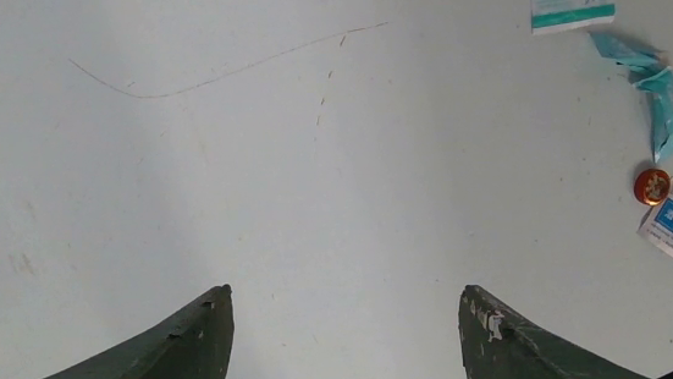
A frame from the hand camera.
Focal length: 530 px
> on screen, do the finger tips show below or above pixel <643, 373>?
Above.
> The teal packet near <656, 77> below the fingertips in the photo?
No.
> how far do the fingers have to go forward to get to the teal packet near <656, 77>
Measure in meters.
0.215 m.
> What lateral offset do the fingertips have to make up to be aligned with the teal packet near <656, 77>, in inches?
Right by 8.0 in.
